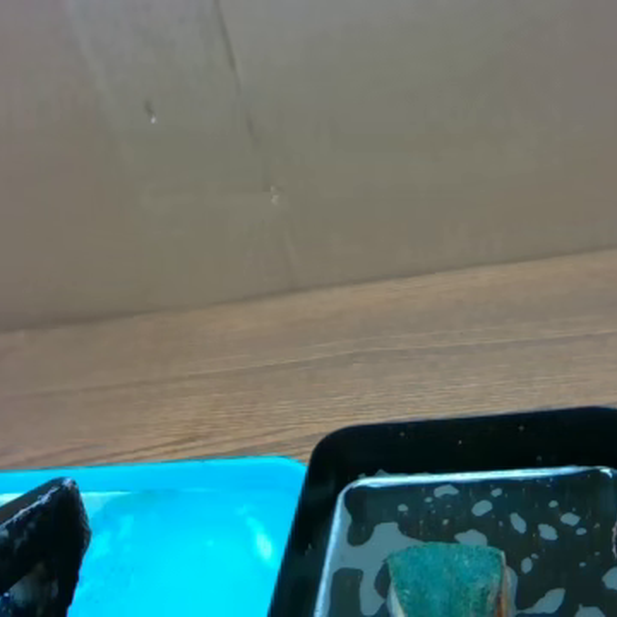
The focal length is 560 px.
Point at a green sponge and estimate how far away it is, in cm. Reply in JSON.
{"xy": [449, 581], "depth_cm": 24.3}
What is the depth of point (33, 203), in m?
0.646
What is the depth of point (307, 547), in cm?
28.8
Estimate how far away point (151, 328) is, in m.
0.659
